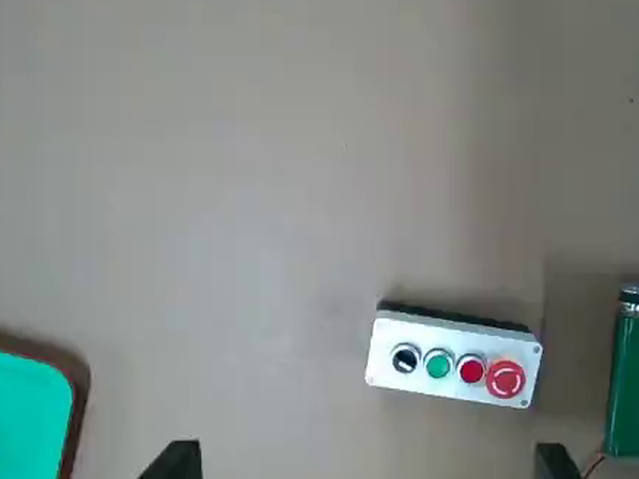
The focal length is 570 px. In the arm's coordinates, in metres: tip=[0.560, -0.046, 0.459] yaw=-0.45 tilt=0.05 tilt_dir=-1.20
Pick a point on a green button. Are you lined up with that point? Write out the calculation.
Green button: pixel (436, 362)
Spot straight below the gripper: (386, 247)
Gap right in the picture ~ 0.049 m
Gap up in the picture ~ -0.105 m
Picture right, in the arm's axes = (cos(yaw), sin(yaw)) = (cos(-0.45), sin(-0.45)) = (0.900, -0.435)
Picture up, in the arm's axes = (-sin(yaw), cos(yaw)) = (0.435, 0.900)
Move = gap right * picture right + gap up * picture up = 0.049 * (0.900, -0.435) + (-0.105) * (0.435, 0.900) = (-0.002, -0.116) m
New position = tip + move = (0.560, -0.046) + (-0.002, -0.116) = (0.558, -0.162) m
Length of the move = sqrt((-0.002)**2 + (-0.116)**2) = 0.116 m
Lined up (within 0.02 m)? 0.116 >= 0.02, so no
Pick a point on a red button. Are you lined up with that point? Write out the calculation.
Red button: pixel (505, 376)
Spot straight below the gripper: (386, 247)
Gap right in the picture ~ 0.115 m
Gap up in the picture ~ -0.117 m
Picture right, in the arm's axes = (cos(yaw), sin(yaw)) = (cos(-0.45), sin(-0.45)) = (0.900, -0.435)
Picture up, in the arm's axes = (-sin(yaw), cos(yaw)) = (0.435, 0.900)
Move = gap right * picture right + gap up * picture up = 0.115 * (0.900, -0.435) + (-0.117) * (0.435, 0.900) = (0.053, -0.155) m
New position = tip + move = (0.560, -0.046) + (0.053, -0.155) = (0.613, -0.201) m
Length of the move = sqrt(0.053**2 + (-0.155)**2) = 0.164 m
Lined up (within 0.02 m)? 0.164 >= 0.02, so no
